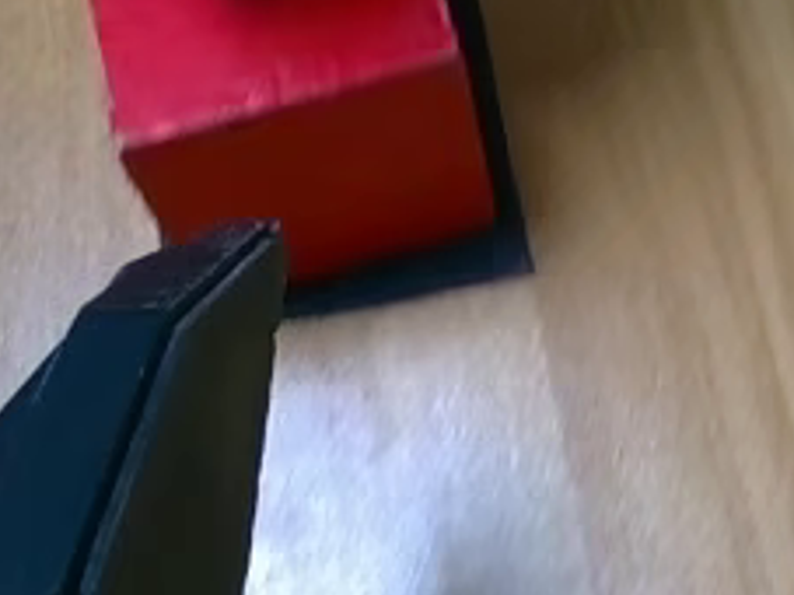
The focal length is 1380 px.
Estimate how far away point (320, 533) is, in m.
0.16
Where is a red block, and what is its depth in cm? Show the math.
Position in the image: (281, 57)
Opposite edges: (112, 105), (449, 28)
Span in the image = sqrt((449 - 112)^2 + (105 - 28)^2) = 346 px
Physical span ≈ 3.8 cm
Depth = focal length * physical span / span in the image = 1380 * 3.8 / 346 = 15.2 cm
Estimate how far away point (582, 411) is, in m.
0.17
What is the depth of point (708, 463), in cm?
16.5
